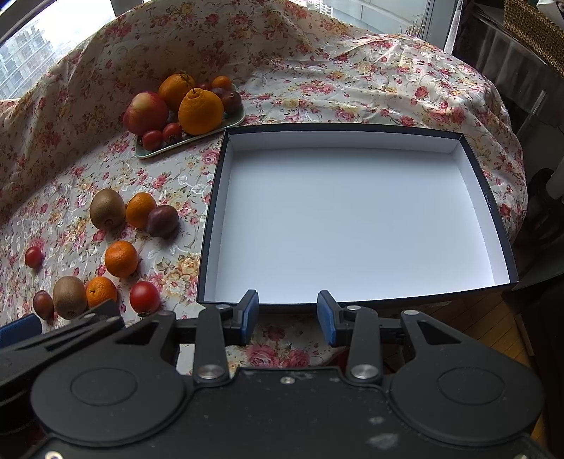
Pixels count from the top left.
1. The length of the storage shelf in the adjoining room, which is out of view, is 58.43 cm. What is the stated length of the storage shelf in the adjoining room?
58.43 cm.
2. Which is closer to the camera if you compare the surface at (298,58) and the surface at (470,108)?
The surface at (470,108).
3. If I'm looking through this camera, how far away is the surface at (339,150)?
~0.324 metres.
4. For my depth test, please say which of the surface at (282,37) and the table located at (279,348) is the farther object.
The surface at (282,37).
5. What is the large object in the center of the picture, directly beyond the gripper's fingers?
It is an empty, shallow rectangular white bin with a dark rim.
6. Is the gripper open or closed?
It is open.
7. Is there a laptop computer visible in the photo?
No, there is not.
